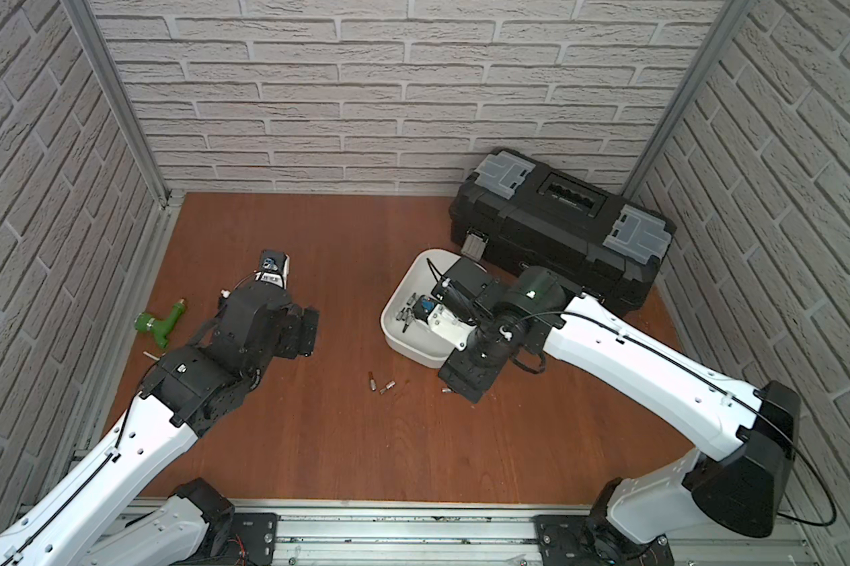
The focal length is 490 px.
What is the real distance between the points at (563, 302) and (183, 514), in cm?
53.8
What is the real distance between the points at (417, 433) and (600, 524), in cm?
30.9
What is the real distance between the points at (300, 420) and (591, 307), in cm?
56.9
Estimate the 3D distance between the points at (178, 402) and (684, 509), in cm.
54.2
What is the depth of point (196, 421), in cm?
48.0
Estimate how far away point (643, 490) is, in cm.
58.6
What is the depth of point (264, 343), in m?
0.55
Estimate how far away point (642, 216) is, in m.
0.95
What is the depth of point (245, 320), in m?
0.52
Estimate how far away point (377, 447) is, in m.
0.84
